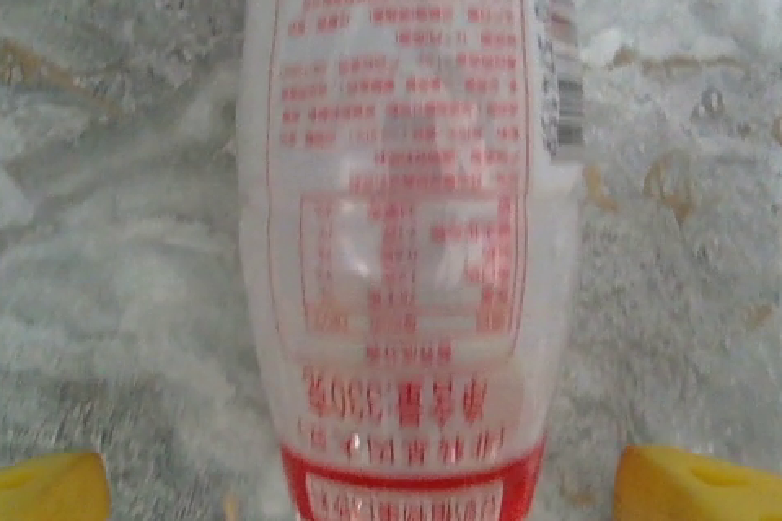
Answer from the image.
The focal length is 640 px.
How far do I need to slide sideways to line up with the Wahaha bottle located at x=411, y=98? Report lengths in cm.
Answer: 0.6 centimeters right
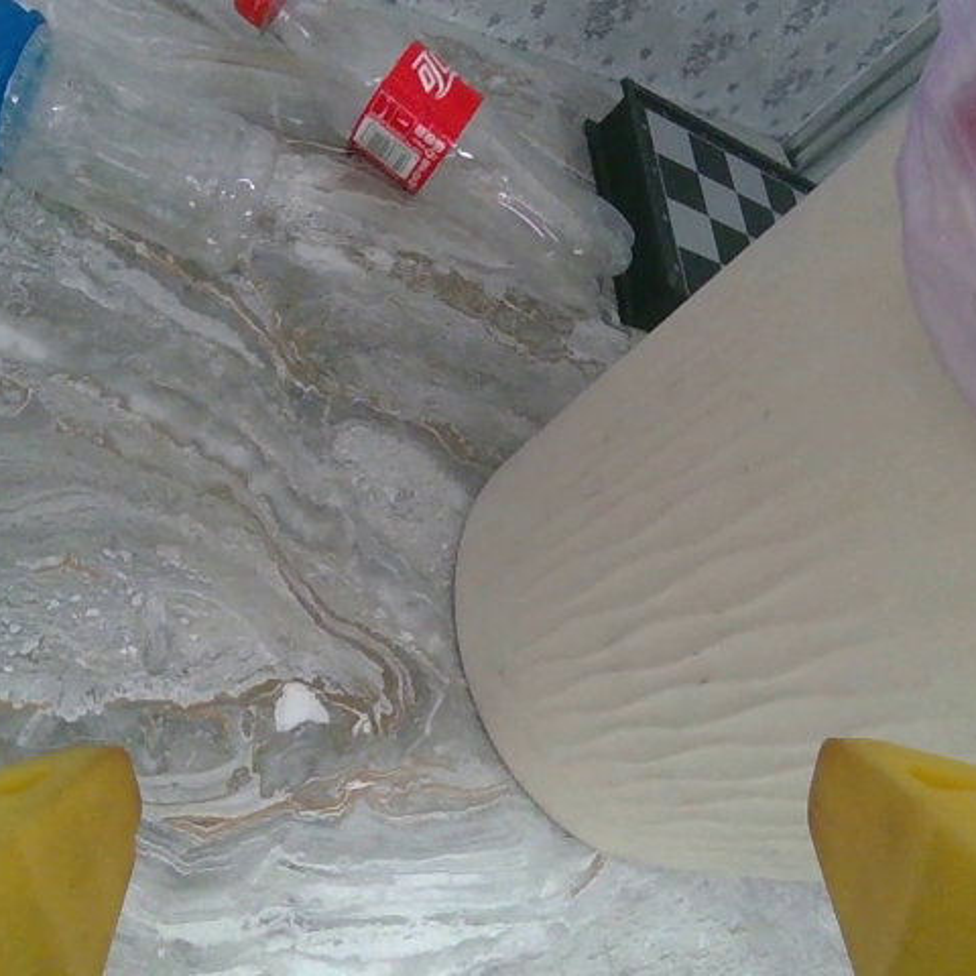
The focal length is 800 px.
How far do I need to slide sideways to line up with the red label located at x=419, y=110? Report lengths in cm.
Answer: 2.5 centimeters left
